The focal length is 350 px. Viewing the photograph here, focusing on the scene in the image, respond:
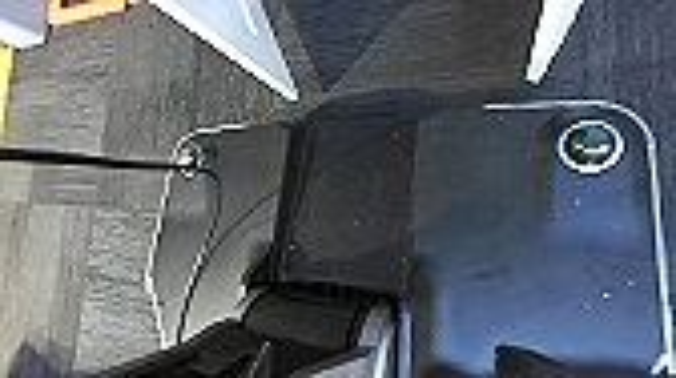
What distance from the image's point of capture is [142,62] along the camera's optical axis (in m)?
1.021

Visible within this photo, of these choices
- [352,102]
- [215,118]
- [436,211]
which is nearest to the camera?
[436,211]

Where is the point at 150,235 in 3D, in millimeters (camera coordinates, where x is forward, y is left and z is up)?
(936, 474, -116)

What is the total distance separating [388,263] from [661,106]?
20.54 inches

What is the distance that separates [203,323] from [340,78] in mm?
561

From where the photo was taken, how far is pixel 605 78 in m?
0.590

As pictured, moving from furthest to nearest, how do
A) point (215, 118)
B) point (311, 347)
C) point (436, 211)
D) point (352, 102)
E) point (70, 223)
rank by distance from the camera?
point (70, 223)
point (215, 118)
point (352, 102)
point (436, 211)
point (311, 347)

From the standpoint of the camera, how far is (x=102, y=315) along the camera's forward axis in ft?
3.168

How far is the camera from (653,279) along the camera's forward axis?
12.63 inches

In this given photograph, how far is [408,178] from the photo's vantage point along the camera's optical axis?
471mm

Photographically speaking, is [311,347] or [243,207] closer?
[311,347]

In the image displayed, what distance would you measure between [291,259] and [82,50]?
1.133 m

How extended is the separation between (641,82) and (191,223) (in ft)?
2.507

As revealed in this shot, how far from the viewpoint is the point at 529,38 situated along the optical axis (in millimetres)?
642

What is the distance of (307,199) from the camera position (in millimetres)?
520

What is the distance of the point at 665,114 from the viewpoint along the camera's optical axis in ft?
1.812

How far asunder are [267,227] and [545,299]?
341mm

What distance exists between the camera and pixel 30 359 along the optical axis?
1.056 metres

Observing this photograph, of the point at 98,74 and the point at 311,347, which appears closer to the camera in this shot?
the point at 311,347

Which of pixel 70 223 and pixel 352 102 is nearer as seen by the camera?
pixel 352 102

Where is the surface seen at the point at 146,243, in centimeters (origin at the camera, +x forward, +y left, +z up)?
(94.0, 48.7, -13.8)

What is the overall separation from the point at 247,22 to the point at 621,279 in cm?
68.5

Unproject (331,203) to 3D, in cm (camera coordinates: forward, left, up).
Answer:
(50.2, -0.5, -1.6)
